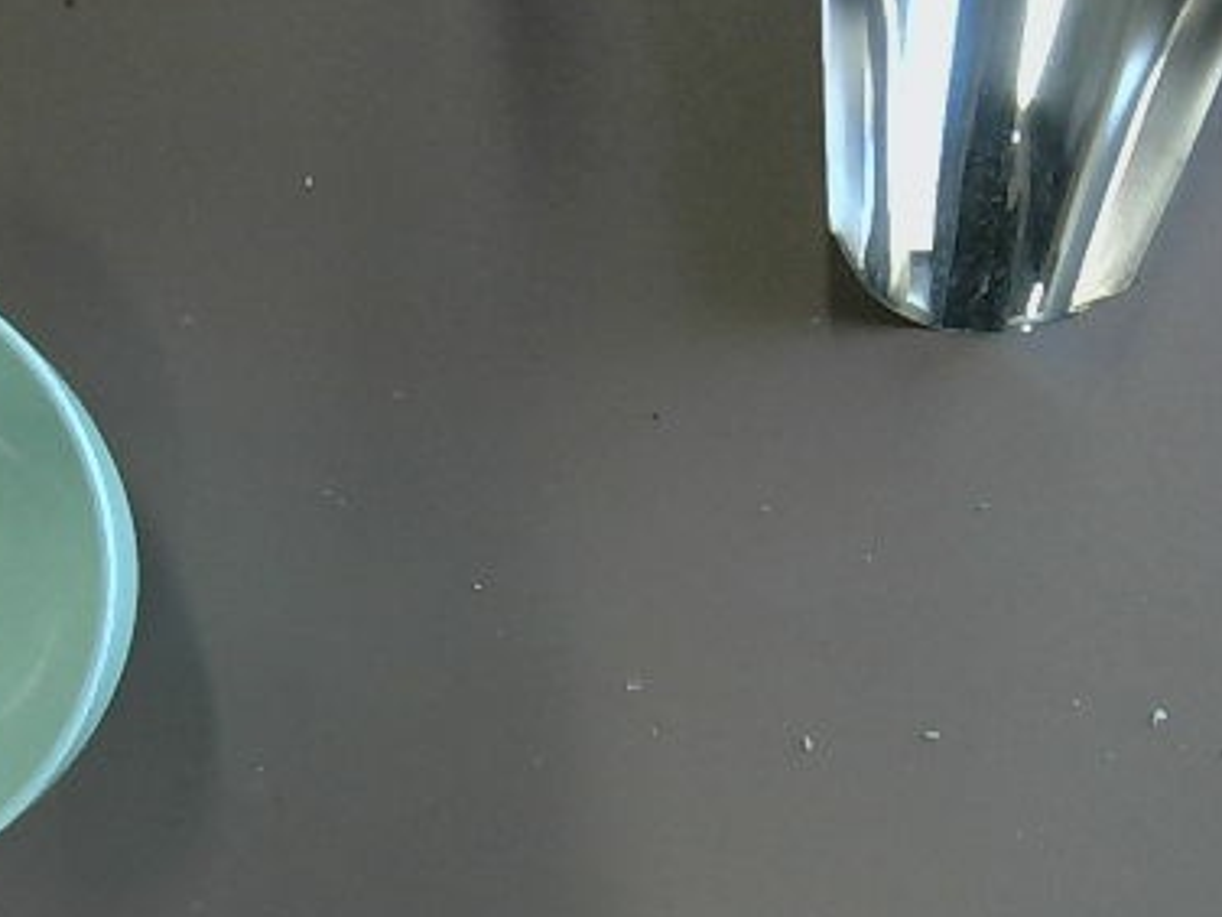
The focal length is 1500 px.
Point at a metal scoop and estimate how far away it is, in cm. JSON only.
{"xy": [1028, 14], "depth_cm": 32.2}
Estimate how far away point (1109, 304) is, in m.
0.346
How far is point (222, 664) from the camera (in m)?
0.357
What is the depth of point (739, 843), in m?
0.353
